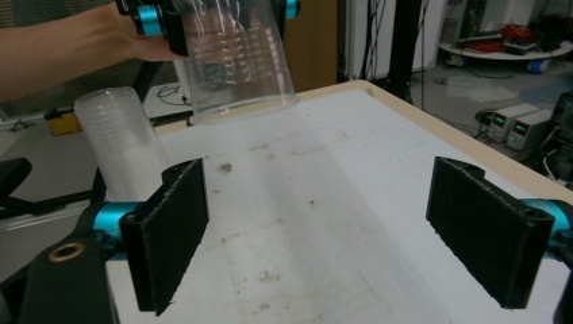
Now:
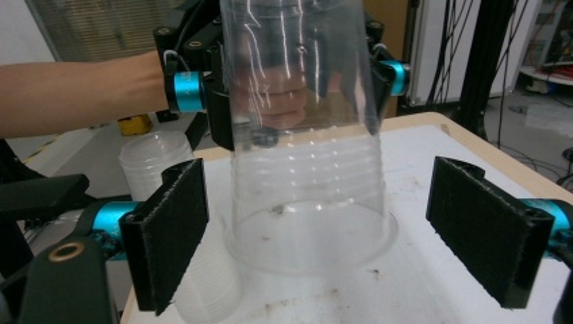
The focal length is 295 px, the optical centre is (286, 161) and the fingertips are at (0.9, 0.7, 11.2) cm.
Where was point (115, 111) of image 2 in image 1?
[62, 71]
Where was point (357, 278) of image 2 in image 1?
[297, 209]
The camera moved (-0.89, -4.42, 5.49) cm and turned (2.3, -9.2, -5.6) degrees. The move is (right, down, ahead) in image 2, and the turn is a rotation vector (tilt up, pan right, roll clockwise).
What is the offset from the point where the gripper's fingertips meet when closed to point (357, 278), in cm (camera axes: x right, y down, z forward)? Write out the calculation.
In image 1: (297, 209)
Lens distortion: small
Without the rotation = (297, 209) rotated by (-2.3, 9.2, 5.6) degrees = (340, 225)
Parallax in y = 225 − 278 = -53 px
Pixels from centre = 225 − 161 = 64 px
Depth = (focal length × move down − pixels from centre × move ahead) / parallax = (295 × (-4.42) − 64 × 5.49) / (-53) = (-1303.9 − 351.36) / (-53) = -1655.26 / (-53) = 31.2 cm
Right of the camera ≈ 7.6 cm
Down from the camera ≈ 12.5 cm
Offset = (right, down, depth) − fingertips = (7.6, 12.5, 31.2) − (0.9, 0.7, 11.2) = (6.7, 11.8, 20.0) cm
Between the fingers? no
